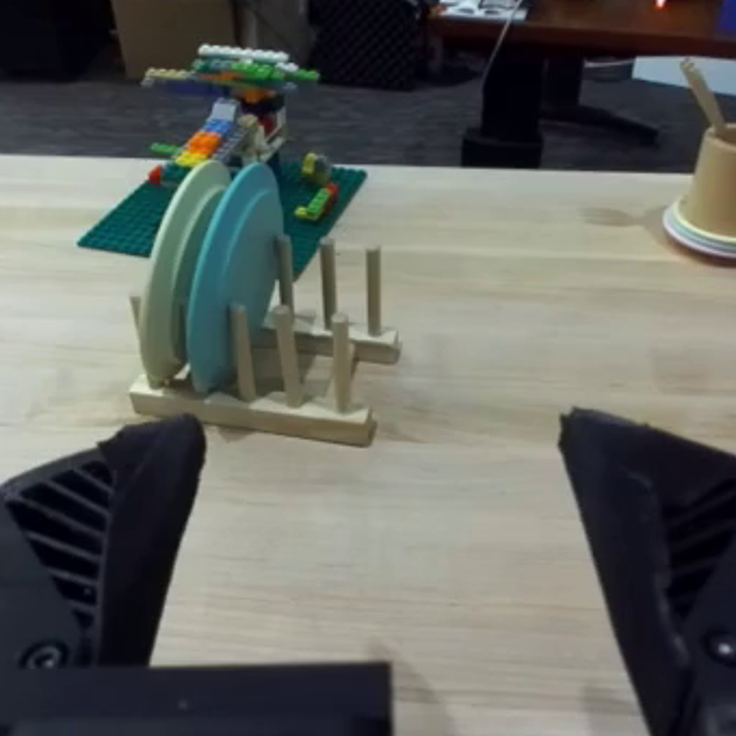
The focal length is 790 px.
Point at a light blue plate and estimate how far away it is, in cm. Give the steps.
Location: (234, 273)
Edges: (204, 390), (266, 164)
Size in pixels = sqrt((266 - 204)**2 + (390 - 164)**2) = 234 px
Real size ~ 11.3 cm
Distance = focal length * real size / size in pixels = 790 * 11.3 / 234 = 38.1 cm
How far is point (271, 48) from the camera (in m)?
3.07
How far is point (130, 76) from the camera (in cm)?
316.3
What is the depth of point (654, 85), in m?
3.10
